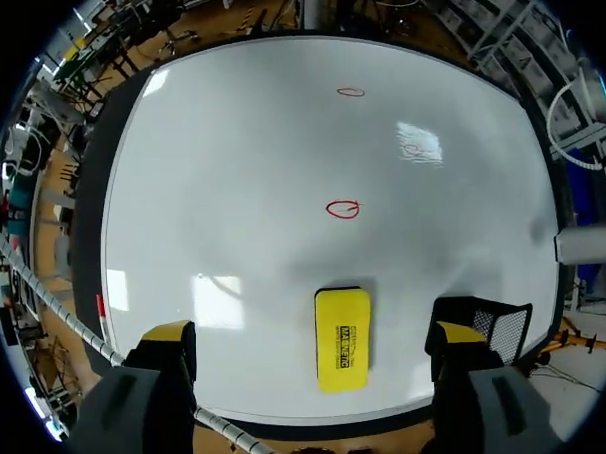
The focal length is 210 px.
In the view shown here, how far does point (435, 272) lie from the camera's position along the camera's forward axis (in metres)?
0.199

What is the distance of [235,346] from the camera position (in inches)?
7.64

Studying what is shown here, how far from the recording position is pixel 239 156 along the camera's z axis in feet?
0.731

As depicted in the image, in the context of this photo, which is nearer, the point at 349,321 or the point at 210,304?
the point at 349,321

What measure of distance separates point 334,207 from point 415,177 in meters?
0.105

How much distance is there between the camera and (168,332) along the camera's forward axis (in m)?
0.071

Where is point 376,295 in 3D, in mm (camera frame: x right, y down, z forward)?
(75, 70, 198)

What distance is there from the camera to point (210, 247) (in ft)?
0.687

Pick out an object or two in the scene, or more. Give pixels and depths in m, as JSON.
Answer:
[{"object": "eraser", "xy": [341, 337], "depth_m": 0.170}]

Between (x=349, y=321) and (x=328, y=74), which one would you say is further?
(x=328, y=74)

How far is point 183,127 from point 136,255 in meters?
0.183

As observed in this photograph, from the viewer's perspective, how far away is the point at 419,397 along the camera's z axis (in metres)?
0.176

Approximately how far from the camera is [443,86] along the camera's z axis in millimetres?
236

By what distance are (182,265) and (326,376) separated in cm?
19.3

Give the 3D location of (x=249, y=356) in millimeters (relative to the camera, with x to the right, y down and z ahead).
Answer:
(-61, 140, 192)

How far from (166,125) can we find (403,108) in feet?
1.104

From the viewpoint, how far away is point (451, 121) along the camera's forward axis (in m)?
0.226

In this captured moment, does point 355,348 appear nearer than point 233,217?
Yes
